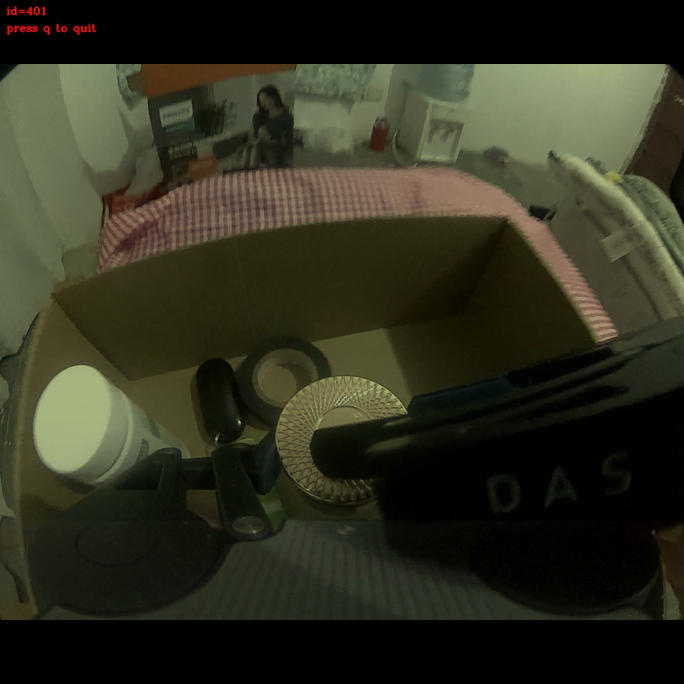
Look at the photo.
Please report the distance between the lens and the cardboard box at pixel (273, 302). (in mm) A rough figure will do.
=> Looks like 210 mm.
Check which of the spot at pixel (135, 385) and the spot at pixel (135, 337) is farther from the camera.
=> It's the spot at pixel (135, 385).
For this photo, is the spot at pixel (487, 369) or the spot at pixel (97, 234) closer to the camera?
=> The spot at pixel (487, 369) is closest.
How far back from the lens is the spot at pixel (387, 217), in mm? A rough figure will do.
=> 178 mm.
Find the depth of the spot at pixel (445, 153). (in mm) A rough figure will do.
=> I'd say 1445 mm.
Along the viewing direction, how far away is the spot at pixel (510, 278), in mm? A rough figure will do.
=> Estimated at 209 mm.
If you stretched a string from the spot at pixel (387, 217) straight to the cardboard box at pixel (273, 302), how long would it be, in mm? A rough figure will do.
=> Straight line: 91 mm.
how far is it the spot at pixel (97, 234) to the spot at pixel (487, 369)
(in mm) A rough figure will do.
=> The distance is about 1424 mm.
